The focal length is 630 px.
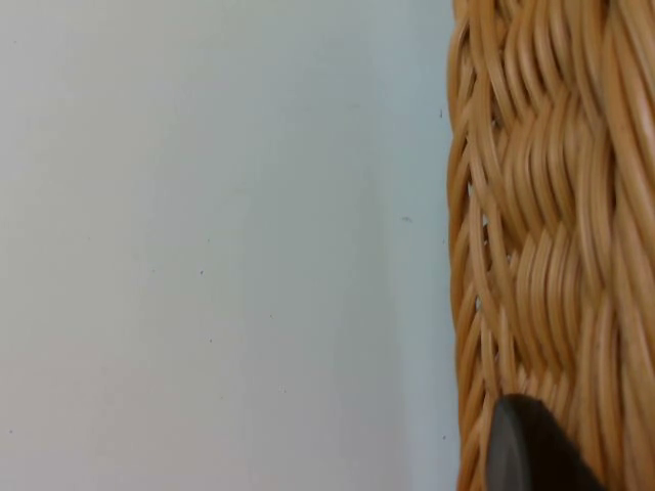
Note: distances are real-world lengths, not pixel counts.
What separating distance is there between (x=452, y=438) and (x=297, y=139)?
0.181 m

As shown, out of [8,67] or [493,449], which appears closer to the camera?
[493,449]

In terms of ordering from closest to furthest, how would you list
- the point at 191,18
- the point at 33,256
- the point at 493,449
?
the point at 493,449
the point at 33,256
the point at 191,18

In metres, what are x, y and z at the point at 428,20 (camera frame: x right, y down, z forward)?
(0.062, -0.151, 0.403)

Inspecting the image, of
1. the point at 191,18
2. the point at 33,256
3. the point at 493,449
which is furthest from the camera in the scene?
the point at 191,18

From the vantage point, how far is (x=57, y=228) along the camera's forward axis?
260mm

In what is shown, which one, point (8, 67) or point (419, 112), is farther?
point (419, 112)

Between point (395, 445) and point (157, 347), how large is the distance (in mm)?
132

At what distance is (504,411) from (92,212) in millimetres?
211

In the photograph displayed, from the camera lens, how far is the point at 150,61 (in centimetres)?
29.8

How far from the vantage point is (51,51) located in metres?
0.275

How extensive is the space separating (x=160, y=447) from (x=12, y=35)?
185 mm

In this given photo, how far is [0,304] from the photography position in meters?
0.244

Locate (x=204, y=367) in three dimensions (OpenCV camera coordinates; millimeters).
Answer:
(-56, 49, 278)

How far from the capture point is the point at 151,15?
30.3 cm

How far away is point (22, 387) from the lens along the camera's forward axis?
241 mm

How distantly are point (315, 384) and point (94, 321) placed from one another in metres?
0.106

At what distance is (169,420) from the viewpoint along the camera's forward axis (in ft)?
0.873

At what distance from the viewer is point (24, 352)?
0.244 metres

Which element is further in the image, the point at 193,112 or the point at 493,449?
the point at 193,112

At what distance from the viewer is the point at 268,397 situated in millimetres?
291

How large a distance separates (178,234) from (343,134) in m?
0.114

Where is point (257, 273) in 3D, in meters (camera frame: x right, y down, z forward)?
(-0.036, 0.008, 0.301)
